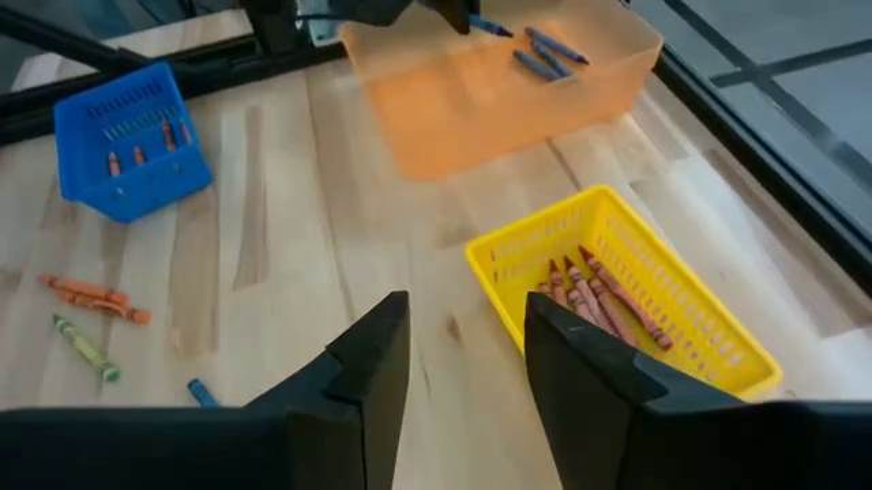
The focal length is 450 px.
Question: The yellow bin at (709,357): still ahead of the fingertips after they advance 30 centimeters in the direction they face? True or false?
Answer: false

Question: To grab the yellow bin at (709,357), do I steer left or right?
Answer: right

